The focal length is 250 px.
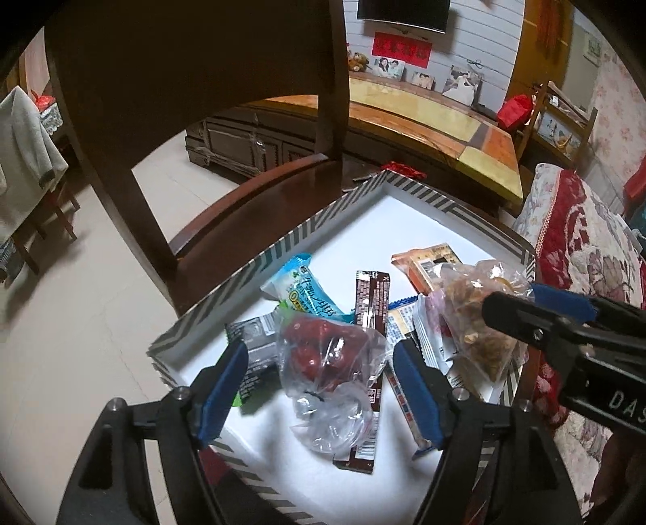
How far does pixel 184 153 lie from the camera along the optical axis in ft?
4.167

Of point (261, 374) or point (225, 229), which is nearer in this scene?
point (261, 374)

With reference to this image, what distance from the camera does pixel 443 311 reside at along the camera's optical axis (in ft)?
0.482

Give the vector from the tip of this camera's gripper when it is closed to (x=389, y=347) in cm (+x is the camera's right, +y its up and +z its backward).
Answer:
(4.8, -1.3, -3.2)

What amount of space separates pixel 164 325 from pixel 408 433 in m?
0.718

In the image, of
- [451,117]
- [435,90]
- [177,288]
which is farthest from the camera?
[435,90]

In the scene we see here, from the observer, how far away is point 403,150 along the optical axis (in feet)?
1.575

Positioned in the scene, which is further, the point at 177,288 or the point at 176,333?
the point at 177,288

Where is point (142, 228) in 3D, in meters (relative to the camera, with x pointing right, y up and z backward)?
(-0.154, 0.044, -0.172)

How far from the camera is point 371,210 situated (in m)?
0.286

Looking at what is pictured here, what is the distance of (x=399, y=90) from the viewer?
87.1 centimetres

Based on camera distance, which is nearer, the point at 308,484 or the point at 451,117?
the point at 308,484

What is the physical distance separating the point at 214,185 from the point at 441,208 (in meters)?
1.065

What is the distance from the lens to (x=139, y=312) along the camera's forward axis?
643 millimetres

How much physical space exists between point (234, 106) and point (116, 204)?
15.4 cm

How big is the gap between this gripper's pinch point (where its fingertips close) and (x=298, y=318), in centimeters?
2.5

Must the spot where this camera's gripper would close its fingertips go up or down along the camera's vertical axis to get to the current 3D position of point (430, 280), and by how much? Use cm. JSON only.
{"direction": "up", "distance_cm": 3.4}

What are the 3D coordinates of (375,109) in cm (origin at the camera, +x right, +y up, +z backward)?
(15.1, 46.1, -54.9)

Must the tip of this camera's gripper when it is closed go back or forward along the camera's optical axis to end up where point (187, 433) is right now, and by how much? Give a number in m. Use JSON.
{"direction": "back", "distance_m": 0.075}

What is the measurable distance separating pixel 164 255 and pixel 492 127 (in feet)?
4.112

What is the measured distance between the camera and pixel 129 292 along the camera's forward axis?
68.2 cm

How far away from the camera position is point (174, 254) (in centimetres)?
23.3

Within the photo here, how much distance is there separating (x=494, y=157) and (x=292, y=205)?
556 millimetres

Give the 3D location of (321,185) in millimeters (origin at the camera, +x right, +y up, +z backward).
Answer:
(2, 130, -326)

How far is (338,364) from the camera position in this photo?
4.95 inches

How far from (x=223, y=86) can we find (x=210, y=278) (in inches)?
7.57

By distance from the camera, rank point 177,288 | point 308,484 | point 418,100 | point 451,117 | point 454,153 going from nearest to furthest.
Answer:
1. point 308,484
2. point 177,288
3. point 454,153
4. point 451,117
5. point 418,100
